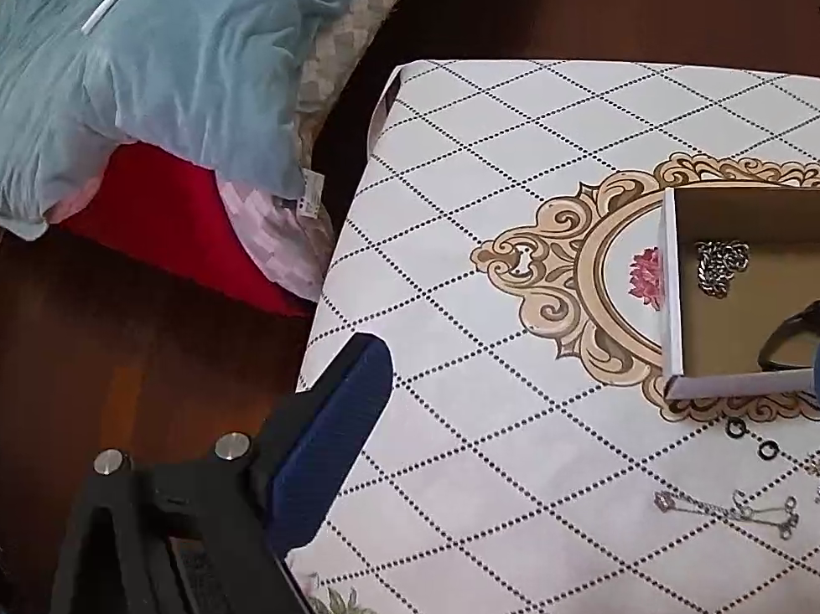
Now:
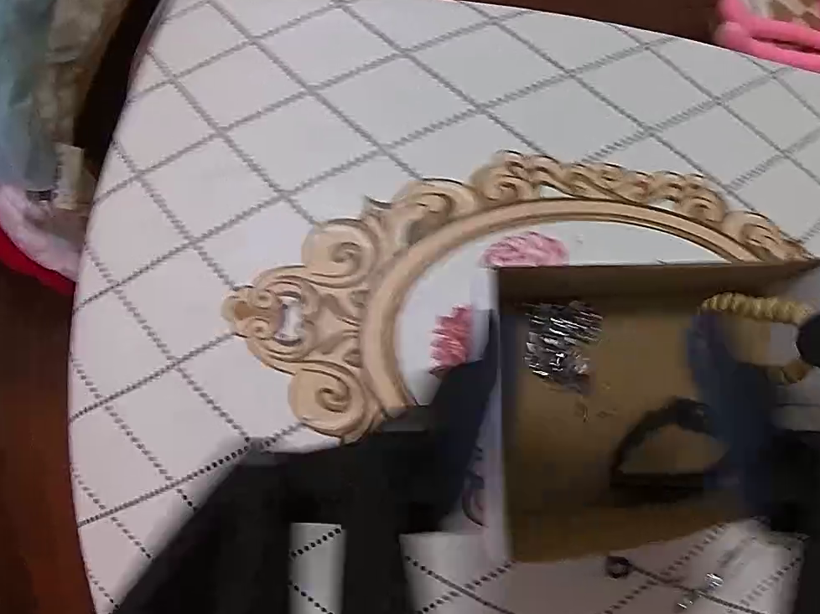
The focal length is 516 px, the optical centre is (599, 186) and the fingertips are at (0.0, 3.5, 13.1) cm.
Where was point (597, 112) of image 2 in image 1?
[738, 127]
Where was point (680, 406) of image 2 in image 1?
[811, 309]
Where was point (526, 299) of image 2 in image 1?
[696, 240]
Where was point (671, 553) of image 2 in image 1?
[811, 441]
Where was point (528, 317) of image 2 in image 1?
[698, 252]
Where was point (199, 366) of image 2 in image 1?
[445, 294]
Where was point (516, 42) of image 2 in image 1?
[674, 85]
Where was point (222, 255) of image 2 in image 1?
[470, 222]
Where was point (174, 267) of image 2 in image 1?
[429, 231]
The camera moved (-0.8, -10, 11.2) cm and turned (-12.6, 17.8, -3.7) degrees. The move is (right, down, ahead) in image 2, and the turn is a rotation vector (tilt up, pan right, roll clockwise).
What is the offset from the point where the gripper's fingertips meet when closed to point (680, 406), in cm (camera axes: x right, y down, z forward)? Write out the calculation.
In image 1: (811, 309)
Lens distortion: significant, but it mostly cancels in the depth
Without the rotation = (811, 309) rotated by (12.6, -17.8, 3.7) degrees = (632, 195)
Disparity in y = 195 - 406 = -211 px
Pixels from centre = 195 - 186 = 9 px
Depth = (focal length * move down - pixels from centre * move ahead) / disparity = (516 * (-10) - 9 * 11.2) / (-211) = (-5160 - 100.8) / (-211) = -5260.8 / (-211) = 24.9 cm
Right of the camera: about 4.2 cm
Down from the camera: about 11.5 cm
From the fingertips = (right, down, depth) - fingertips = (4.2, 11.5, 24.9) - (0.0, 3.5, 13.1) = (4.2, 8.0, 11.8) cm
Between the fingers? no
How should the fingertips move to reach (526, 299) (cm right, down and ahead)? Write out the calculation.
In image 1: (696, 240)
Lens distortion: small
Without the rotation = (696, 240) rotated by (12.6, -17.8, 3.7) degrees = (534, 126)
Disparity in y = 126 - 299 = -173 px
Pixels from centre = 126 - 186 = -60 px
Depth = (focal length * move down - pixels from centre * move ahead) / disparity = (516 * (-10) - (-60) * 11.2) / (-173) = (-5160 - (-672)) / (-173) = -4488 / (-173) = 25.9 cm
Right of the camera: about -3.8 cm
Down from the camera: about 5.8 cm
From the fingertips = (right, down, depth) - fingertips = (-3.8, 5.8, 25.9) - (0.0, 3.5, 13.1) = (-3.8, 2.3, 12.8) cm
Between the fingers? no
